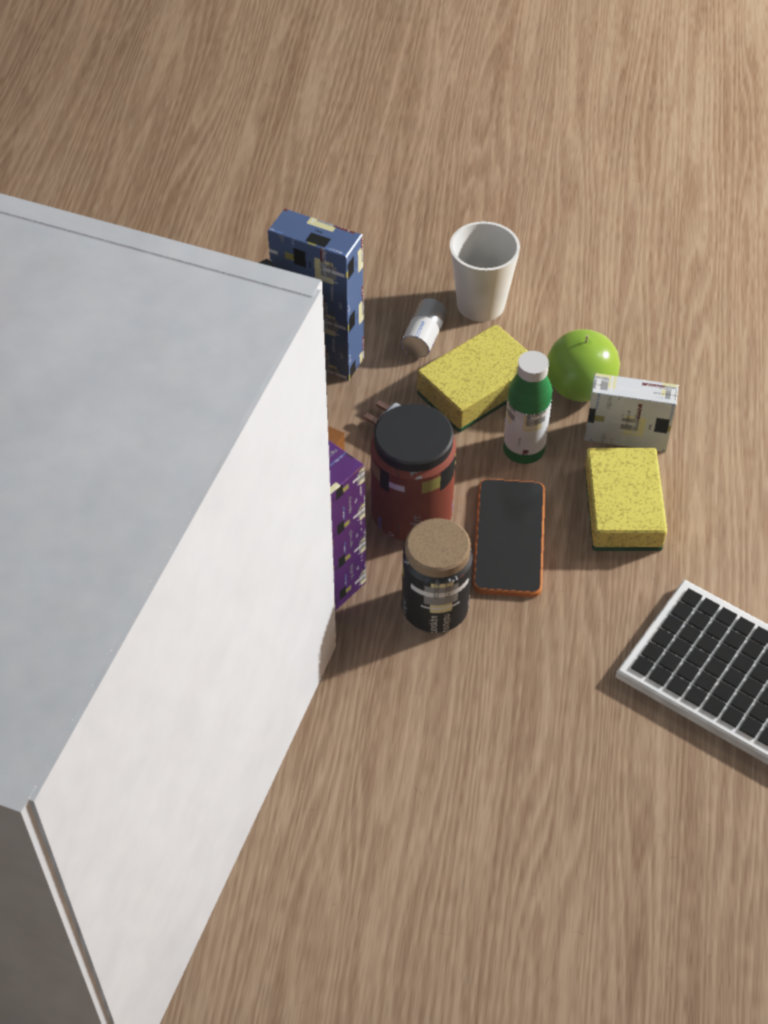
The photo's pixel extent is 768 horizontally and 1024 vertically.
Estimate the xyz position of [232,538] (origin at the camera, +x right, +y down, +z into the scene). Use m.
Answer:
(-0.107, 0.019, 1.148)

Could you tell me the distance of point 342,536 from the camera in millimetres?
1505

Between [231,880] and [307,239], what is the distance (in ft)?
2.093

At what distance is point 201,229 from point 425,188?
0.901 ft

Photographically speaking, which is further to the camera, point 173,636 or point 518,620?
point 518,620

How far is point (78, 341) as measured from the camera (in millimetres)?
1150

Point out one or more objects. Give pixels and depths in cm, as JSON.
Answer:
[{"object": "sponge", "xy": [471, 377], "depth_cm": 172.2}, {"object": "phone", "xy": [509, 538], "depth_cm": 163.0}]

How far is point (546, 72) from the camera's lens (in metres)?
2.093

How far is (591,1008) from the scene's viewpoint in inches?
53.01

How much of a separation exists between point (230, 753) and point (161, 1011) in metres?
0.224

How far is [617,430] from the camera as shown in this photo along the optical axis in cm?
169.6

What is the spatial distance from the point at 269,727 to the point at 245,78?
39.75 inches

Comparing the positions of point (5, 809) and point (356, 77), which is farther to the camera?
point (356, 77)

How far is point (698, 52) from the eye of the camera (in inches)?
83.43

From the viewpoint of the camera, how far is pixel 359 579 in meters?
1.589

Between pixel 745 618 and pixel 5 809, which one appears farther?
pixel 745 618

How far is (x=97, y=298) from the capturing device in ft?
3.858

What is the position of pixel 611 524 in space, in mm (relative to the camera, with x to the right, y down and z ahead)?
(225, 12, 1609)
